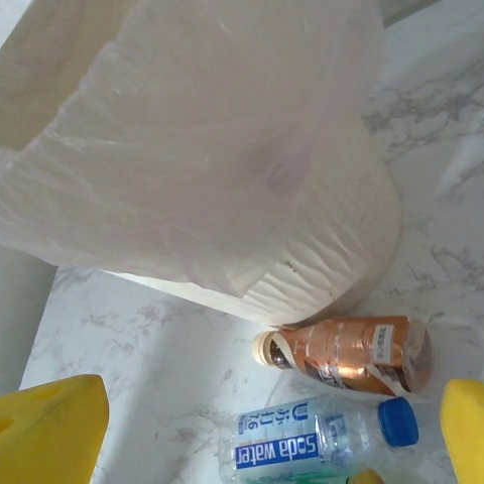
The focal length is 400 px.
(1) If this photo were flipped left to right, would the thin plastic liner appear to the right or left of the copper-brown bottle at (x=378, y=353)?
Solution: right
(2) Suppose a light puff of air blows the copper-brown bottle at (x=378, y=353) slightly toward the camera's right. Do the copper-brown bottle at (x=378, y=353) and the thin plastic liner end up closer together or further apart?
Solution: further apart
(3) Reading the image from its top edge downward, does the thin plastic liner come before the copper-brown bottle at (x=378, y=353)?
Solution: yes
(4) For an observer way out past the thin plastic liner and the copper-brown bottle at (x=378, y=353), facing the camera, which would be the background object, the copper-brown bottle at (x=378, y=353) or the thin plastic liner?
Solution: the thin plastic liner
